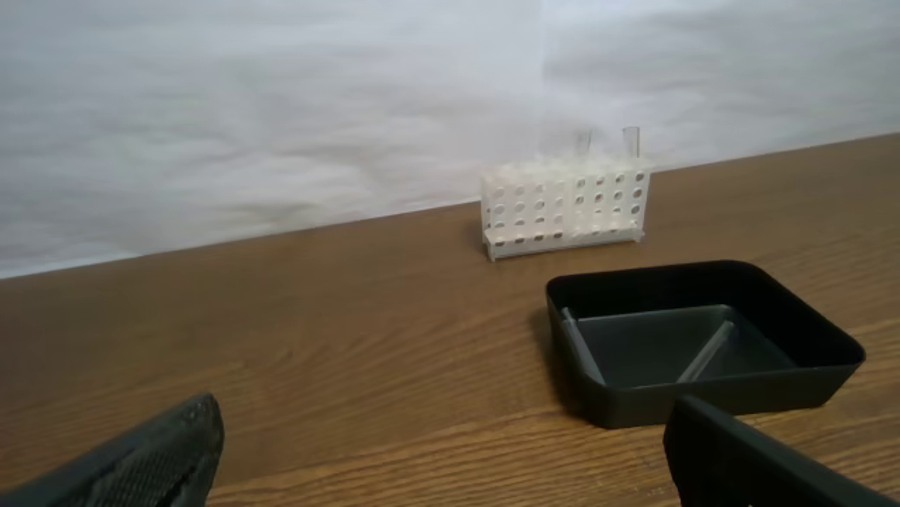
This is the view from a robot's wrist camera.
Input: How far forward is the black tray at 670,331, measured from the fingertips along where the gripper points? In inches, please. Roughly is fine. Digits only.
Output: 10
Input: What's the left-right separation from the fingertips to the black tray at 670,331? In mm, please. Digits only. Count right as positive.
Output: 187
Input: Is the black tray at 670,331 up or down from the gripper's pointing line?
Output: down
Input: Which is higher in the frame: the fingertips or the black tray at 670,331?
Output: the black tray at 670,331
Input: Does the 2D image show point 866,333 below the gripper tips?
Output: no
